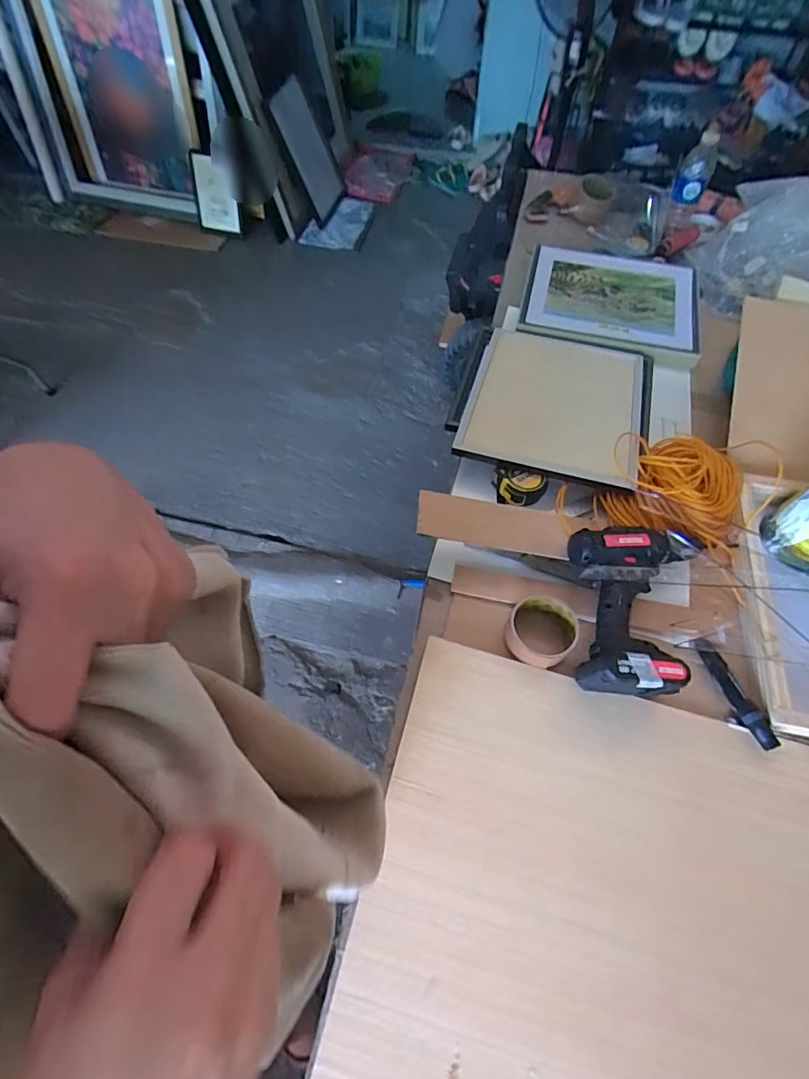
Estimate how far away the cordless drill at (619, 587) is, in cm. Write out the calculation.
Opposite edges: (630, 528), (630, 695)
True size across the view ~ 20.9 cm
Size in the image = 695 - 528 = 167 px
Focal length ~ 490 px
Depth = focal length * true size / size in the image = 490 * 20.9 / 167 = 61.3 cm
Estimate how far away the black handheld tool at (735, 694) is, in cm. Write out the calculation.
Opposite edges: (693, 642), (774, 749)
True size across the view ~ 16.1 cm
Size in the image = sqrt((774 - 693)**2 + (749 - 642)**2) = 134 px
Depth = focal length * true size / size in the image = 490 * 16.1 / 134 = 58.9 cm
